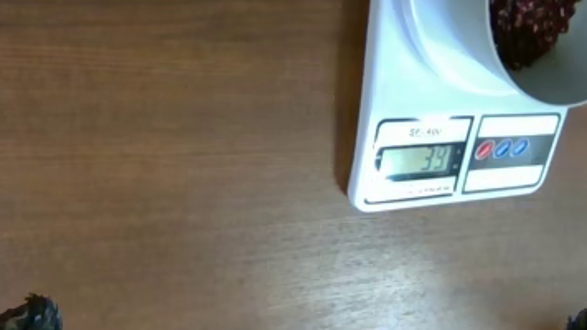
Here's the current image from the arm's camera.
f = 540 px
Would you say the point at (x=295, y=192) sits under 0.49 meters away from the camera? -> Yes
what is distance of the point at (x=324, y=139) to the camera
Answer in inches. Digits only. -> 12.4
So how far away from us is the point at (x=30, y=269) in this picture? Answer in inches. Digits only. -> 11.1
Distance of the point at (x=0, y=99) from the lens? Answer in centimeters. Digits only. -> 25.0
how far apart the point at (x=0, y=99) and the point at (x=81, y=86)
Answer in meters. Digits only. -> 0.035
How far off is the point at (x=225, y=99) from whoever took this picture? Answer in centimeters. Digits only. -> 28.7
